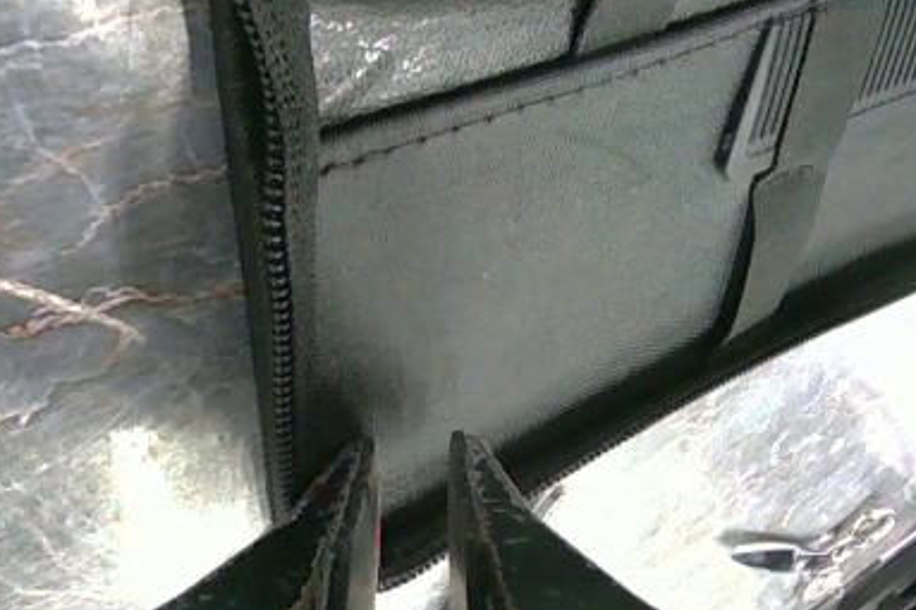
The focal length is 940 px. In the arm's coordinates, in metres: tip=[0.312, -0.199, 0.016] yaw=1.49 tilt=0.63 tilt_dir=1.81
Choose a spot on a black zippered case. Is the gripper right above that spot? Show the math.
Black zippered case: at (632, 72)
Going straight down, the gripper lands at: (387, 434)
Gap right in the image ~ 0.043 m
Gap up in the image ~ 0.053 m
Image right, in the arm's axes = (cos(yaw), sin(yaw)) = (cos(1.49), sin(1.49)) = (0.081, 0.997)
Image up, in the arm's axes = (-sin(yaw), cos(yaw)) = (-0.997, 0.081)
Move = gap right * image right + gap up * image up = 0.043 * (0.081, 0.997) + 0.053 * (-0.997, 0.081) = (-0.049, 0.047) m
Target = tip + move = (0.312, -0.199) + (-0.049, 0.047) = (0.263, -0.152) m
Distance to move = sqrt((-0.049)**2 + 0.047**2) = 0.068 m
Lined up (within 0.02 m)? 0.068 >= 0.02, so no
